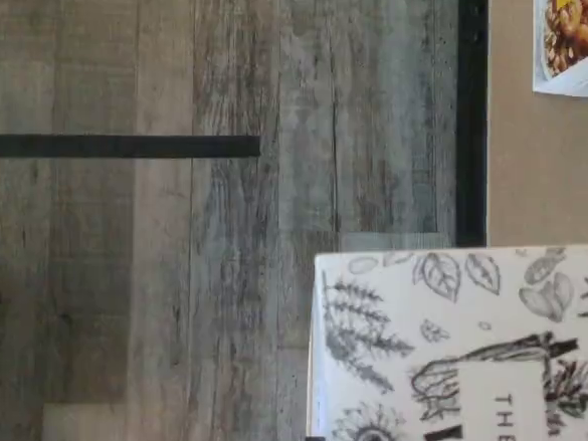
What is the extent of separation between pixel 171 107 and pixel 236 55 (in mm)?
71

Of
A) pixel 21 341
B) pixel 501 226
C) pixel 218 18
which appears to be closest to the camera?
pixel 501 226

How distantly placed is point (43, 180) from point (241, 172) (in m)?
0.16

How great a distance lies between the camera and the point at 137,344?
491mm

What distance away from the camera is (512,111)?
0.45m

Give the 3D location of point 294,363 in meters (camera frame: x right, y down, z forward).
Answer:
(0.000, 0.117, 0.496)

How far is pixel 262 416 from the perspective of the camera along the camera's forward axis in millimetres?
491

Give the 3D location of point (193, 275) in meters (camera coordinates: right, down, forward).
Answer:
(-0.082, 0.045, 0.498)

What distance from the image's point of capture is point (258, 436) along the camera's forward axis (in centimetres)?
49.0

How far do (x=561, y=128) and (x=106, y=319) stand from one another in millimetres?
382

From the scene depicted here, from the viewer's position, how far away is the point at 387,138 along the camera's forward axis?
1.697 ft

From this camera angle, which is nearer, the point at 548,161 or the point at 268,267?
the point at 548,161

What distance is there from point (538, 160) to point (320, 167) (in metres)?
0.17

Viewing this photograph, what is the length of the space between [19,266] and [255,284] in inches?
7.40

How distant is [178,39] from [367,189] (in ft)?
0.66

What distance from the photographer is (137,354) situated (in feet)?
1.61

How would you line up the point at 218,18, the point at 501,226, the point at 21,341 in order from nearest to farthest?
the point at 501,226, the point at 21,341, the point at 218,18

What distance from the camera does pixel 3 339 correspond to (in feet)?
1.59

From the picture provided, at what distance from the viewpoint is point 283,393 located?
1.620 feet

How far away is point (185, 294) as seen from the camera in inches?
19.54

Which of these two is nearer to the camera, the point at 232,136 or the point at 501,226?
the point at 501,226

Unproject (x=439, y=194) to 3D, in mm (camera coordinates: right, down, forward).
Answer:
(125, -22, 517)

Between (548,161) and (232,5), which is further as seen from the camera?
(232,5)
